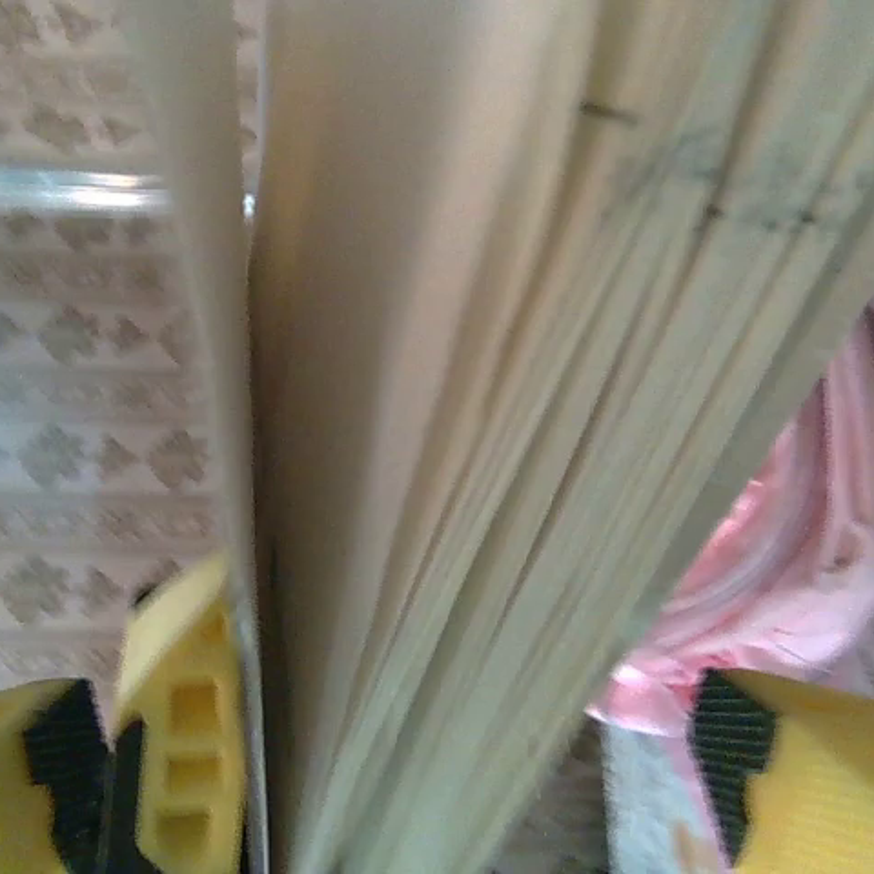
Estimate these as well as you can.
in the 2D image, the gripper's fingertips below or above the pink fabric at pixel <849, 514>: below
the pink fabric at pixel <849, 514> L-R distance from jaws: 158 millimetres right
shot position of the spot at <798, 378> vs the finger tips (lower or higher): higher
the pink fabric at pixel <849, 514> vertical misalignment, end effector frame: 55 millimetres down
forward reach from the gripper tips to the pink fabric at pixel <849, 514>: 137 millimetres
